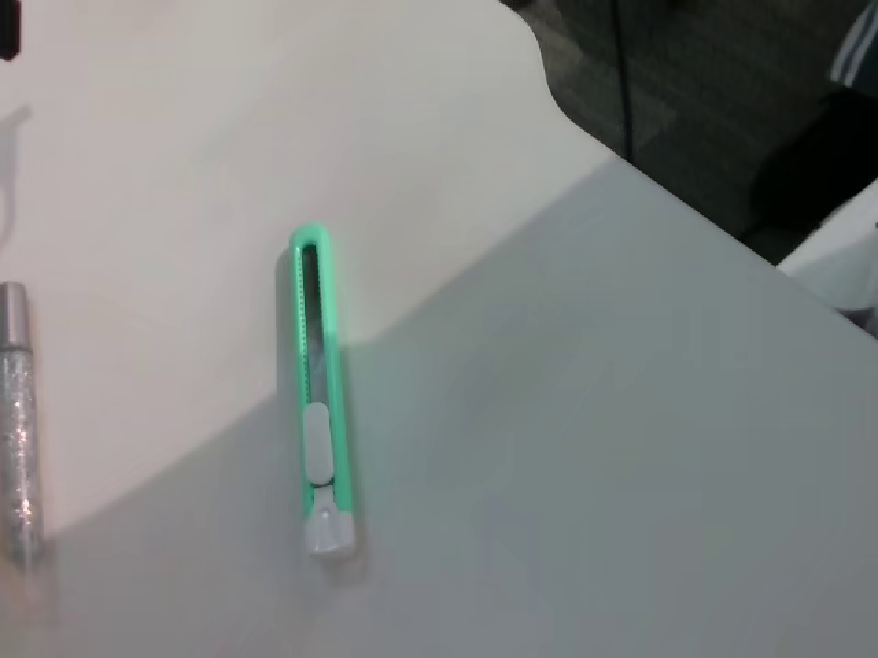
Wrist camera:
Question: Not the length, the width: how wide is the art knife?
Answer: 1.5 cm

